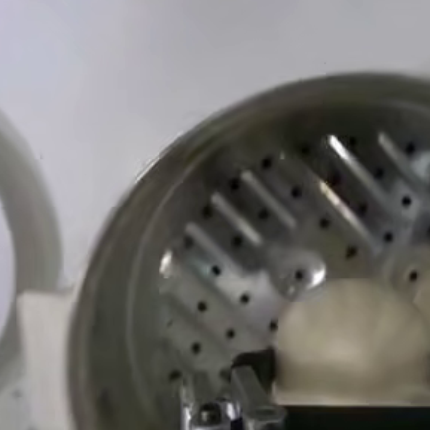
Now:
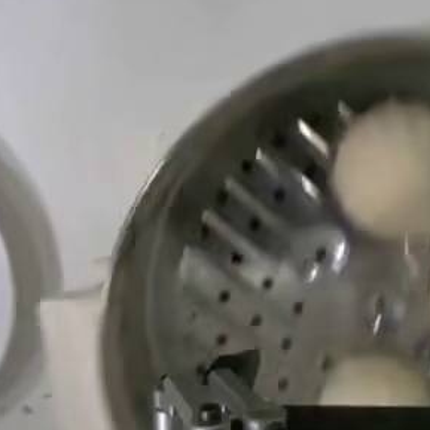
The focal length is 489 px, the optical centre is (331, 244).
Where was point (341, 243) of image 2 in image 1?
[319, 267]
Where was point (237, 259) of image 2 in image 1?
[216, 272]
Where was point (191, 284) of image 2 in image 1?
[169, 292]
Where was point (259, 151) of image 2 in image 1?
[247, 172]
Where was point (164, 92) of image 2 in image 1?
[176, 103]
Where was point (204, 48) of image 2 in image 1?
[218, 64]
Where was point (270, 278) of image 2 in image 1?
[247, 294]
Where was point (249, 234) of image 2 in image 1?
[230, 249]
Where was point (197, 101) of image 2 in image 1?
[206, 114]
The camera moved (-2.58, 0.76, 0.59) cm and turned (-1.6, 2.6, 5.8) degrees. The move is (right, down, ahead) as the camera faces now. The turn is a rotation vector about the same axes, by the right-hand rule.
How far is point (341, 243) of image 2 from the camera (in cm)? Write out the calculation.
Same point in image 1: (319, 267)
Lens distortion: small
With the camera's turn undone = (319, 267) rotated by (1.6, -2.6, -5.8) degrees = (299, 256)
Shift in x = 299 − 341 = -42 px
Pixels from centre = 299 − 331 = -32 px
Depth = (focal length × move right − pixels from centre × move ahead) / shift = (489 × (-2.58) − (-32) × 0.59) / (-42) = (-1261.62 − (-18.88)) / (-42) = -1242.74 / (-42) = 29.6 cm
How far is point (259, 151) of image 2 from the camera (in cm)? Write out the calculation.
Same point in image 1: (247, 172)
Lens distortion: small
With the camera's turn undone = (247, 172) rotated by (1.6, -2.6, -5.8) degrees = (216, 167)
Shift in x = 216 − 259 = -43 px
Pixels from centre = 216 − 331 = -115 px
Depth = (focal length × move right − pixels from centre × move ahead) / shift = (489 × (-2.58) − (-115) × 0.59) / (-43) = (-1261.62 − (-67.85)) / (-43) = -1193.77 / (-43) = 27.8 cm
